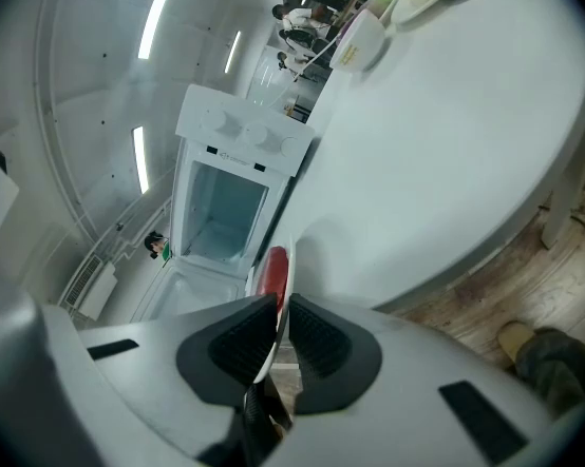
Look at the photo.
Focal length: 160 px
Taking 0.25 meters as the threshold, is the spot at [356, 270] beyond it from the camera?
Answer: no
